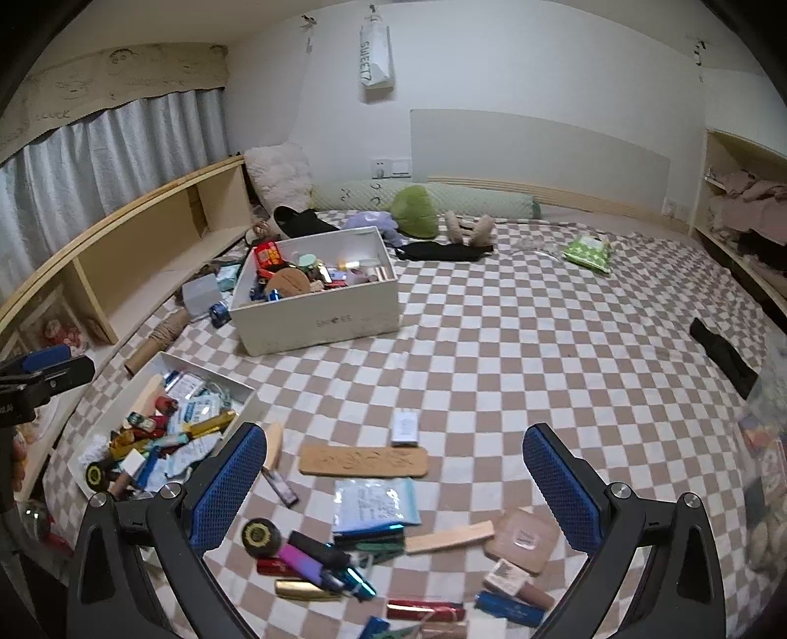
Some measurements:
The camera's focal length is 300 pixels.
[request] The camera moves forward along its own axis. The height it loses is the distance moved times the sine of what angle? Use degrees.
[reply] 37
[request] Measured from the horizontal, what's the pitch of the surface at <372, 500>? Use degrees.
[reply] 3
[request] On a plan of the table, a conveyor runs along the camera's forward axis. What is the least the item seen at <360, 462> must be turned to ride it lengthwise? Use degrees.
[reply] 84
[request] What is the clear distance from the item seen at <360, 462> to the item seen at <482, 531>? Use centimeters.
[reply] 8.2
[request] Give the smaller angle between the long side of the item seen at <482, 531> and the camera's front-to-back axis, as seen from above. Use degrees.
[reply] 89
